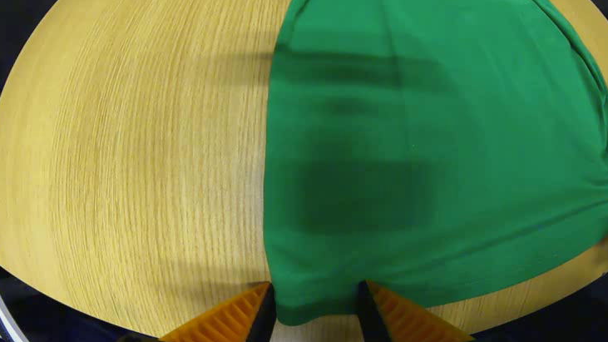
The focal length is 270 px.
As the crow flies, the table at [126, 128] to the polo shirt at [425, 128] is 6.8 in.
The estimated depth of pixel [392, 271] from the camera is 4.8 in.
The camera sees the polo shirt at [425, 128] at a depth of 5.1 in.
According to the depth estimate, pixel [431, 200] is 4.9 in from the camera.
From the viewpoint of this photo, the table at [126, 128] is 5.3 in away.
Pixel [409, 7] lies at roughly 5.4 in from the camera.
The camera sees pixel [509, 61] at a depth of 5.1 in.
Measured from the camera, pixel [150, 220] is 5.1 in away.
